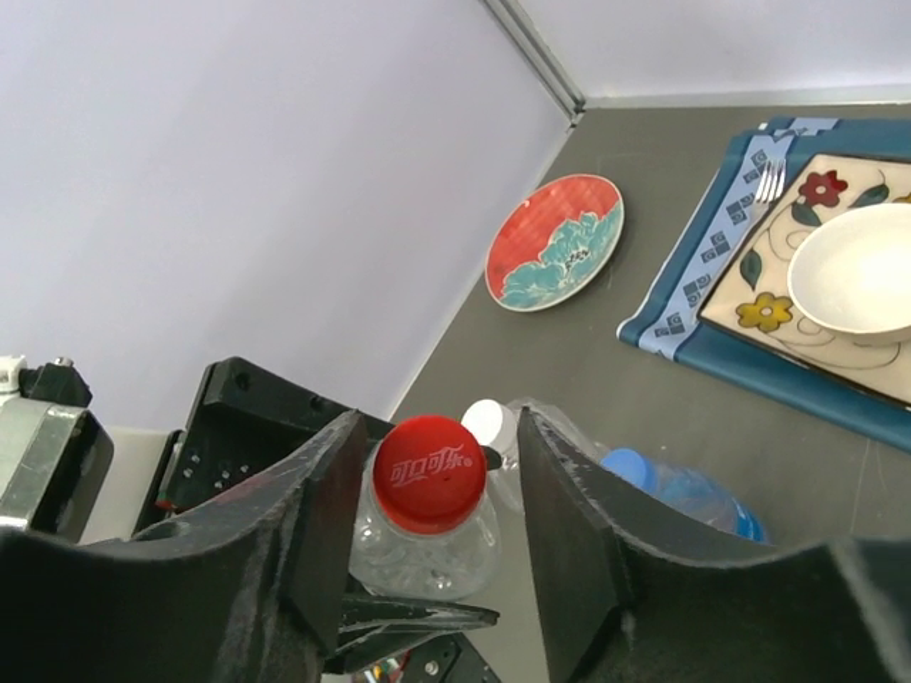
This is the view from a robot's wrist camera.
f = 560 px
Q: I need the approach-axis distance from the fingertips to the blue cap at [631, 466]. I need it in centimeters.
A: 7.6cm forward.
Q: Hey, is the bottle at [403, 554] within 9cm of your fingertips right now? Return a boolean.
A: True
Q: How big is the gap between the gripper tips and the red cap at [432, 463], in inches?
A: 0.5in away.
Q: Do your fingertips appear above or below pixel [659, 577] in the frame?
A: The fingertips appear above pixel [659, 577] in the frame.
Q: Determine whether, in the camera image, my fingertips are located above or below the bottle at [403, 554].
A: The fingertips appear above the bottle at [403, 554] in the camera image.
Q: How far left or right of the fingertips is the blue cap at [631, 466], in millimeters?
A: From here, 108mm to the right.
